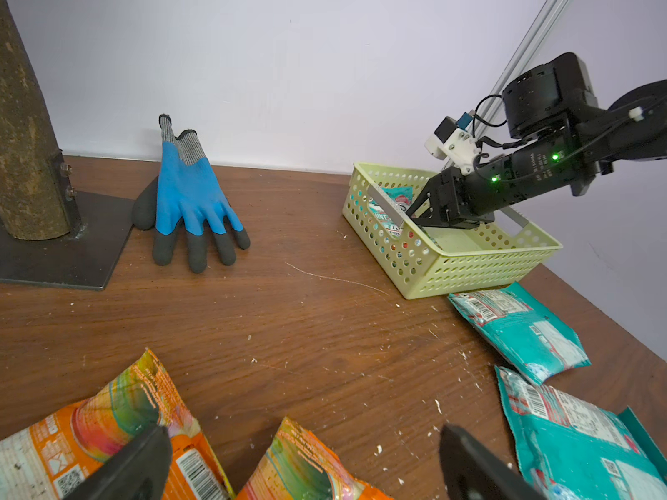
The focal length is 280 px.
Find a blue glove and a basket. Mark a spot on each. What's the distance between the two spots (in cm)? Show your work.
Blue glove: pixel (184, 195), depth ≈ 34.5 cm
Basket: pixel (437, 261), depth ≈ 32.6 cm
Offset across the image ≈ 31.1 cm
Depth offset = 34.5 − 32.6 = 1.9 cm
Total distance = √(offset across the image² + depth offset²) = √(31.1² + 1.9²) = 31.2 cm
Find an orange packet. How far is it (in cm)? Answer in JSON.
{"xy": [40, 462], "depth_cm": 15.6}
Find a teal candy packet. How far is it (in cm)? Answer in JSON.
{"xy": [526, 332], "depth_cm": 35.3}
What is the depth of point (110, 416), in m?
0.177
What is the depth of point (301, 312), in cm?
30.9
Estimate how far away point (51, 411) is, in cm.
18.9
